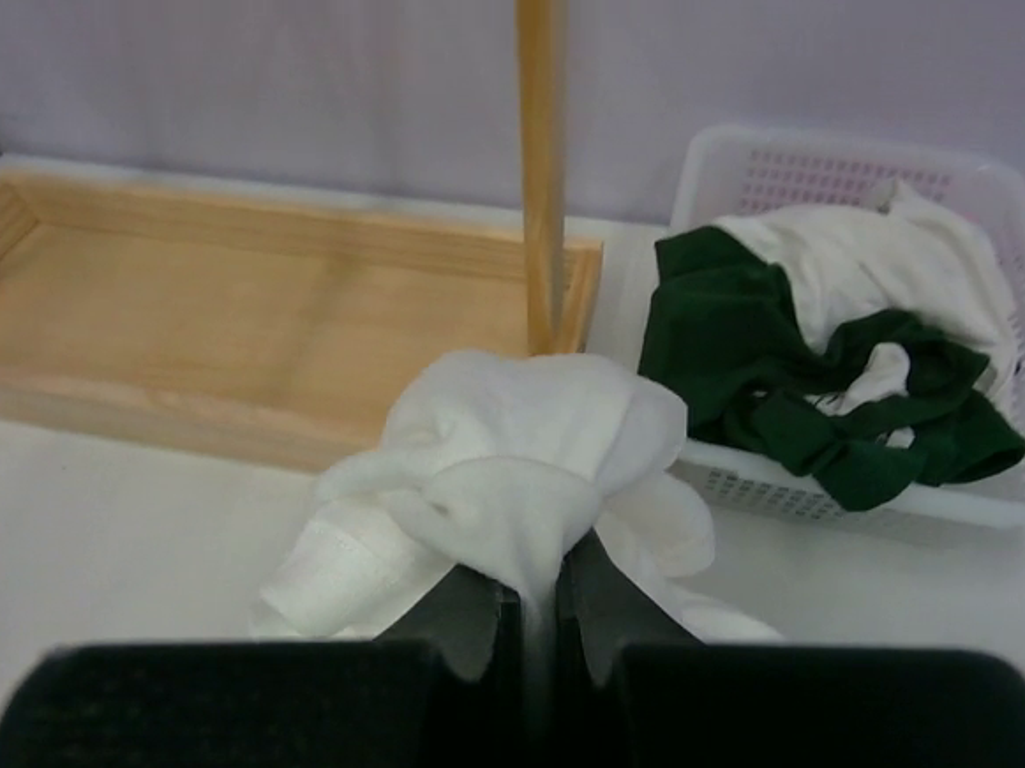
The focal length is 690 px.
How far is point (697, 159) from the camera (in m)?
0.55
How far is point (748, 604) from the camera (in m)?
0.44
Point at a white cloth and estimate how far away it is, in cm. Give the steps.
Location: (907, 255)
Endpoints: (721, 219), (1012, 318)
Span in the image = sqrt((1012 - 721)**2 + (318 - 219)**2) = 307 px
True span ~ 18.7 cm
Distance from the camera = focal length * true span / span in the image = 690 * 18.7 / 307 = 42.0 cm
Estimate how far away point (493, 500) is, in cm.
11.8
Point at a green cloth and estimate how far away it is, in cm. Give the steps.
Location: (724, 345)
Endpoints: (652, 305), (1002, 469)
Span in the image = sqrt((1002 - 652)**2 + (469 - 305)**2) = 387 px
True span ~ 22.8 cm
Distance from the camera = focal length * true span / span in the image = 690 * 22.8 / 387 = 40.7 cm
